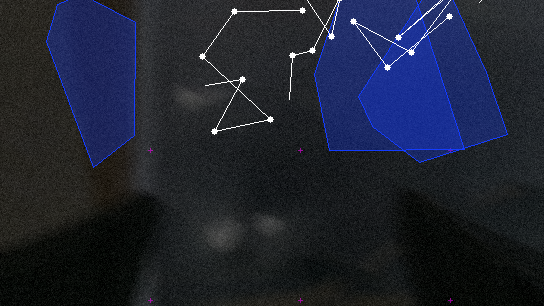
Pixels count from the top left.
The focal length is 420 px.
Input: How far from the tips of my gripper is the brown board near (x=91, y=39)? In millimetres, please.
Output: About 196 mm from the brown board near (x=91, y=39).
